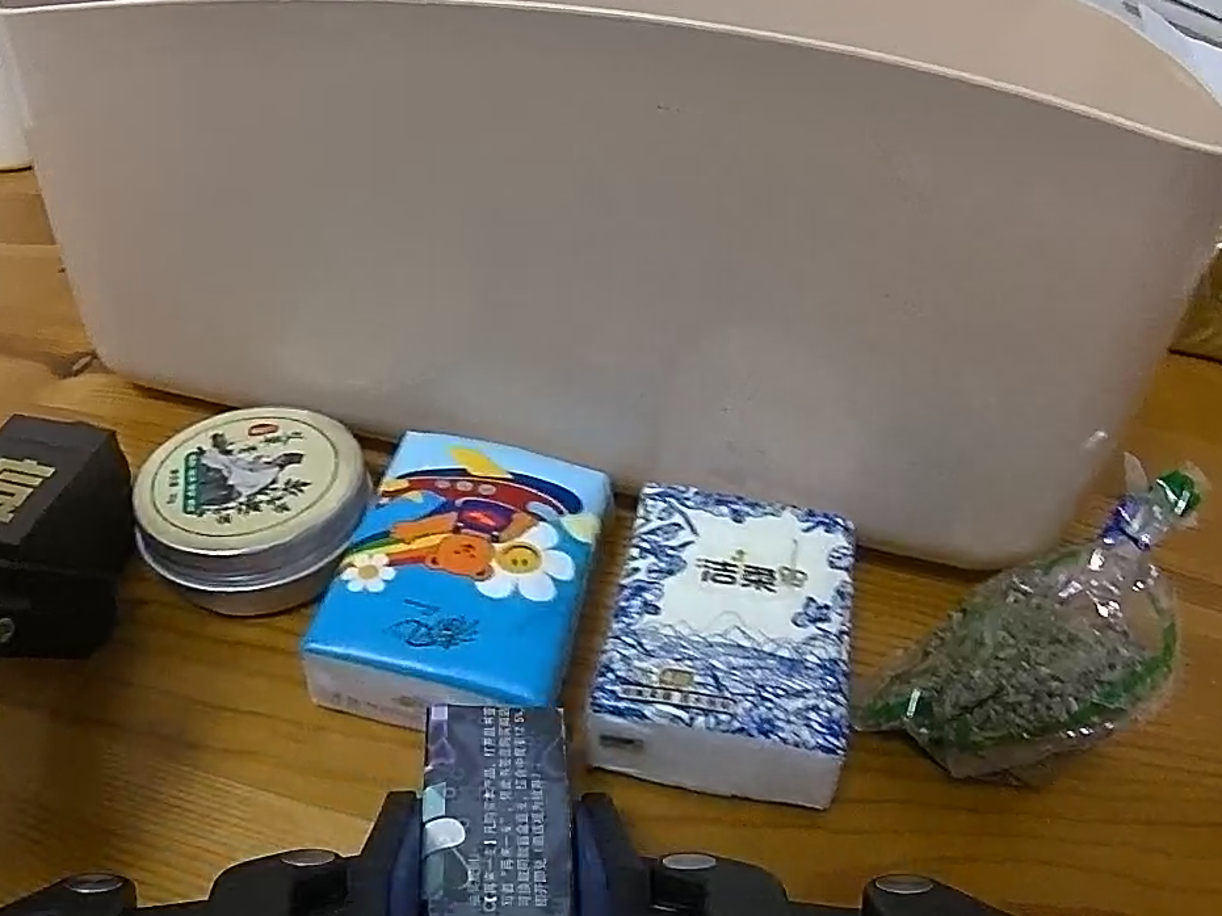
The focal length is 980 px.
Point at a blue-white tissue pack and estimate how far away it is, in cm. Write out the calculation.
Pixel: (718, 688)
Opposite edges: (611, 623), (848, 667)
Apparent span = sqrt((848 - 611)**2 + (667 - 623)**2) = 241 px
Physical span ~ 4.5 cm
Depth = focal length * physical span / apparent span = 980 * 4.5 / 241 = 18.3 cm
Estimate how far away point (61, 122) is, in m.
0.191
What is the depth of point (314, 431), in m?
0.220
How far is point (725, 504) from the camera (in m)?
0.202
